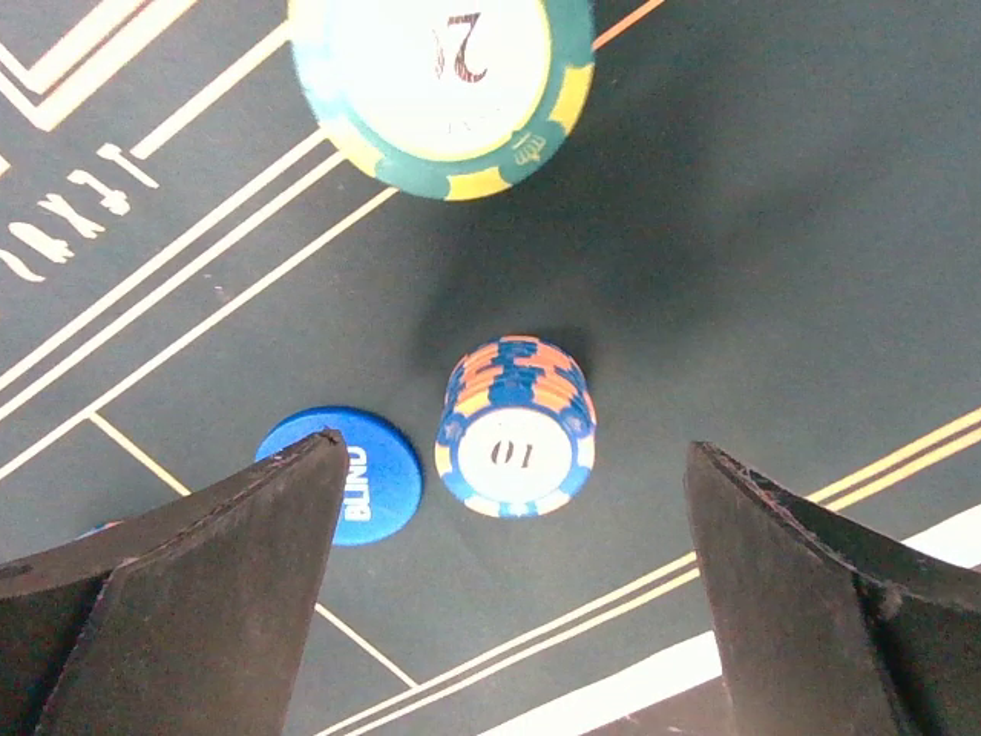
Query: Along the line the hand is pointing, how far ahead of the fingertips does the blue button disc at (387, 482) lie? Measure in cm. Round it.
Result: 2
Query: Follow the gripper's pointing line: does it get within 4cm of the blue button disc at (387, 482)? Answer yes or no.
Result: no
